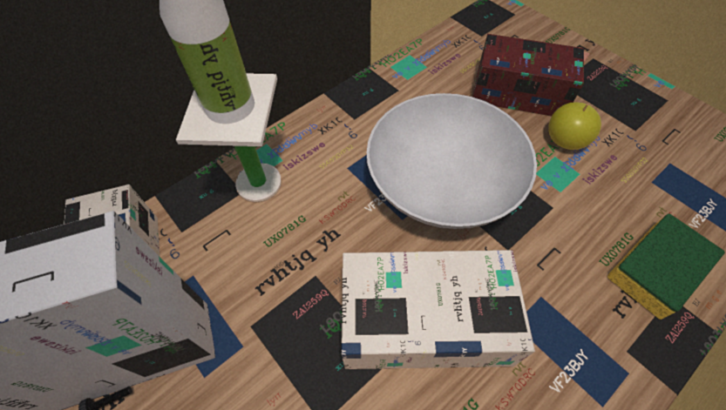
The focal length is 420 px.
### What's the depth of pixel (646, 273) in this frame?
Roughly 43.5 centimeters

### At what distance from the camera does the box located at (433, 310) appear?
Roughly 38.4 centimeters

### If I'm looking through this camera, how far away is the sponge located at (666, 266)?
Roughly 43.9 centimeters

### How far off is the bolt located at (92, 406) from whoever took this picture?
Roughly 39.3 centimeters

